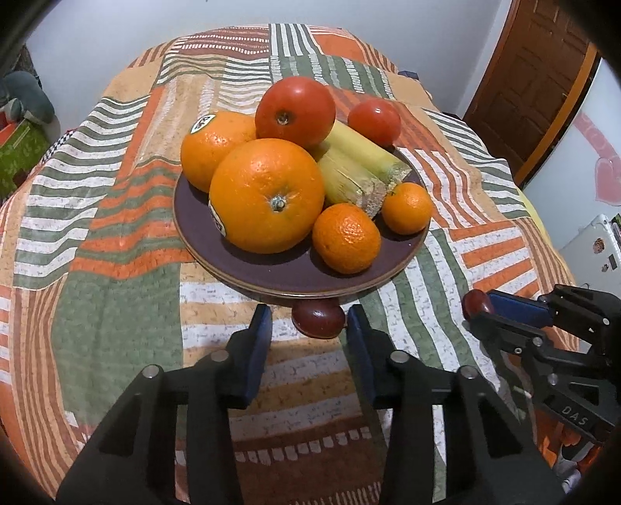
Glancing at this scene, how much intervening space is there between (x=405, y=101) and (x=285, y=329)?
1.415 feet

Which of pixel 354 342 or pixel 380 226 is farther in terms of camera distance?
pixel 380 226

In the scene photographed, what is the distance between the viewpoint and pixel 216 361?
0.07 m

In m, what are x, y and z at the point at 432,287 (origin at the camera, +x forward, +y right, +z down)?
(0.138, 0.078, 0.024)

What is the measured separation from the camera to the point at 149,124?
0.682 feet

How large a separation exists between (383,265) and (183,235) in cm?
11.9

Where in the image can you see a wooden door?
(543, 78)

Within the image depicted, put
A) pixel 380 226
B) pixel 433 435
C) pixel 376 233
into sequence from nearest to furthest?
pixel 433 435 → pixel 376 233 → pixel 380 226

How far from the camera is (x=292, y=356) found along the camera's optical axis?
0.11 metres

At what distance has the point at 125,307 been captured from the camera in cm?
11.0

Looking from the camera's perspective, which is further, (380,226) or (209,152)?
(380,226)

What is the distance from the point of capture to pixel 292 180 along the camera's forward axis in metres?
0.11

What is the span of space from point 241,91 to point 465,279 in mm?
333

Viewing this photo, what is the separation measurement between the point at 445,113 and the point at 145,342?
2361mm

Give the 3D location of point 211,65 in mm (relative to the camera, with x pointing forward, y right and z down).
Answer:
(273, -160, -298)

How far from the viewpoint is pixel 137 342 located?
0.10 meters

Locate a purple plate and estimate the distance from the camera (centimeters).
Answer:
(272, 272), 13.0 centimeters

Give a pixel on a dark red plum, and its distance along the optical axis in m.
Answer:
(318, 323), 0.112 m

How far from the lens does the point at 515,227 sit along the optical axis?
7.24 inches

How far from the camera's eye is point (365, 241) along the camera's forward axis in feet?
0.38
